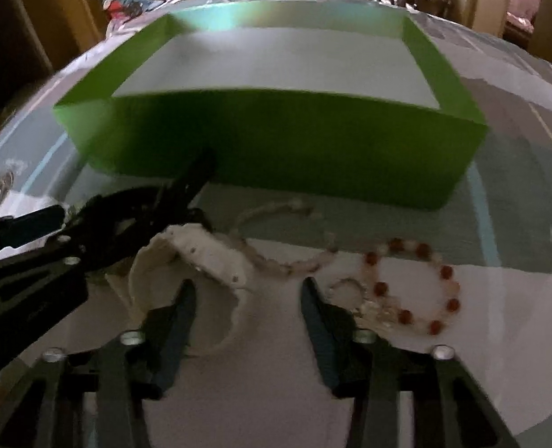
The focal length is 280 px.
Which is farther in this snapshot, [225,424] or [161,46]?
[161,46]

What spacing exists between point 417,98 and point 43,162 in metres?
0.372

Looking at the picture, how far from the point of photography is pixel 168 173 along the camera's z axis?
0.595ft

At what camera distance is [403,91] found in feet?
0.619

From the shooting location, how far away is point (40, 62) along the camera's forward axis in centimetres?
218.6

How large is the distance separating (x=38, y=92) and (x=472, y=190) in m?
0.689

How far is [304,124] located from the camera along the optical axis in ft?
0.418

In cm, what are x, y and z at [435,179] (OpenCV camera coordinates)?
(9.3, -2.5, 13.9)

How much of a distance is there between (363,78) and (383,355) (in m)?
0.226

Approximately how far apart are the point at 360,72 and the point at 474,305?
0.212m

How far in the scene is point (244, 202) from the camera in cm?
17.5

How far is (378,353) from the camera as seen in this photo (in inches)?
2.80

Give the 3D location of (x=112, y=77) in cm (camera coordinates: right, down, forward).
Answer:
(-14.5, -13.4, 19.1)

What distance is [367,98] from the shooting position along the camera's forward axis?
0.354 ft

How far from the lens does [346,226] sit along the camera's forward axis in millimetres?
162

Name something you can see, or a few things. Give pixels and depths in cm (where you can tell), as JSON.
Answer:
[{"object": "white fluffy scrunchie", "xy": [185, 264]}, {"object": "open green box", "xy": [279, 148], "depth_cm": 14.4}, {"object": "pale bead strand", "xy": [288, 264]}, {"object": "red-and-white bead bracelet", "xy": [417, 282]}]

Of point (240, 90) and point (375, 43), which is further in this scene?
point (375, 43)

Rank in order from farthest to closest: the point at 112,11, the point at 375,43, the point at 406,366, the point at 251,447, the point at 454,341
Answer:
the point at 112,11, the point at 375,43, the point at 454,341, the point at 251,447, the point at 406,366
